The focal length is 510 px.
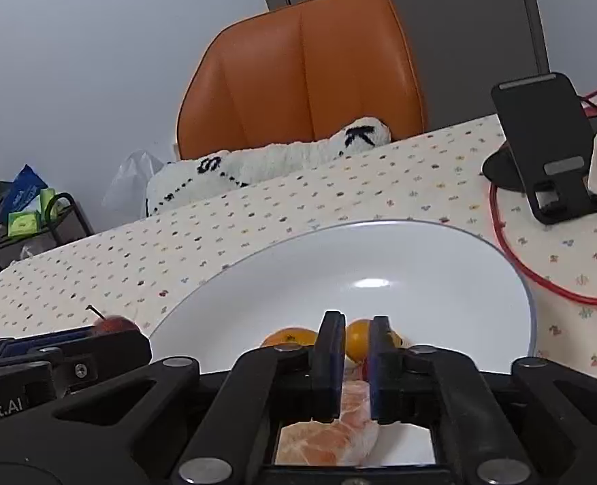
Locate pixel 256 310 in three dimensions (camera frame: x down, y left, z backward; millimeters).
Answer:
(42, 26, -313)

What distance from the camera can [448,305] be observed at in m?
0.25

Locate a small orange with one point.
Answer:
(359,340)

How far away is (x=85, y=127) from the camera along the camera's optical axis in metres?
1.81

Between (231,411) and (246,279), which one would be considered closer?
(231,411)

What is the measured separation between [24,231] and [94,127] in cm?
48.7

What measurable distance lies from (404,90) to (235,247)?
36.1 centimetres

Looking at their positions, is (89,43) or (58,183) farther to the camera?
(58,183)

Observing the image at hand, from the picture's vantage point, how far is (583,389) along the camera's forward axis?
7.5 cm

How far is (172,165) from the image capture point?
897 mm

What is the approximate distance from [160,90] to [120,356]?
172.0cm

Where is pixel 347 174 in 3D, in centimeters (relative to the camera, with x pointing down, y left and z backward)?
(-6.6, -4.8, -49.3)

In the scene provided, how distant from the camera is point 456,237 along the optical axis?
0.27m

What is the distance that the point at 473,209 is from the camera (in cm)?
35.8

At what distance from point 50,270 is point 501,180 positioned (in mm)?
497

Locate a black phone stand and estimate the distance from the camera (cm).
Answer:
[546, 149], 32.1 cm

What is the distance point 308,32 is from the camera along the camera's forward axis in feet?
2.65

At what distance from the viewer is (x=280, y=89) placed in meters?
0.85

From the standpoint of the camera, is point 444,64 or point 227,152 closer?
point 227,152

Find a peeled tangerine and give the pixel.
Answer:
(335, 428)
